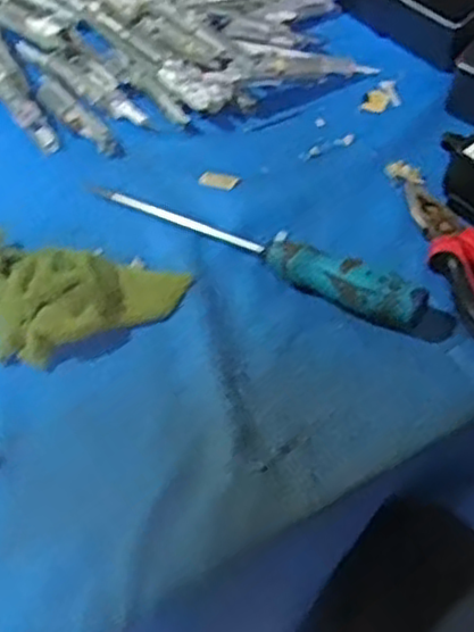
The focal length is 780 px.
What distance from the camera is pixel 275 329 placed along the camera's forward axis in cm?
47.8

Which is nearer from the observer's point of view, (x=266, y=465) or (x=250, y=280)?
(x=266, y=465)

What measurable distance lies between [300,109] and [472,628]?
0.384m

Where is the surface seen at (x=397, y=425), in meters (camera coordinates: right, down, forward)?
(0.092, 0.063, 0.440)

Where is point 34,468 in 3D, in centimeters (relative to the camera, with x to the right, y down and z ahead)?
(-10.8, 8.2, 41.6)

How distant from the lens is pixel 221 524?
39.9 centimetres

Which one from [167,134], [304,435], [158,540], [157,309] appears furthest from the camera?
[167,134]

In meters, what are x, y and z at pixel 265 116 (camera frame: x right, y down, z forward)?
(0.021, -0.147, 0.581)

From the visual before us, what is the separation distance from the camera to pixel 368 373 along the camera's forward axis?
1.516 feet

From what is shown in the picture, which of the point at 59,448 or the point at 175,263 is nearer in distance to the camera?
the point at 59,448

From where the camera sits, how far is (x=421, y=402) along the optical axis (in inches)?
17.72

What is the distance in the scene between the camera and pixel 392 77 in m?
0.636

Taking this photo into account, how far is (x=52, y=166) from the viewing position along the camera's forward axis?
0.566 metres

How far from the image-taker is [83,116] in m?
0.580

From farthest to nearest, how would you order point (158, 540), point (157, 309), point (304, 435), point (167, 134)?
point (167, 134) > point (157, 309) > point (304, 435) > point (158, 540)

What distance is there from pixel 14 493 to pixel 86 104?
30.9cm

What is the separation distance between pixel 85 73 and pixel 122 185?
11.5 cm

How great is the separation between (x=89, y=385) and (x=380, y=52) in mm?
385

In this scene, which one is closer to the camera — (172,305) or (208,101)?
(172,305)

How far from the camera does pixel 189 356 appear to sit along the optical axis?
465mm

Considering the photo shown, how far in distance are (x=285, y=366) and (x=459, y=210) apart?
7.19 inches

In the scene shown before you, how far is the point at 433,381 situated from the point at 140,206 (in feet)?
0.758

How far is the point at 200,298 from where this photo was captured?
0.489 meters
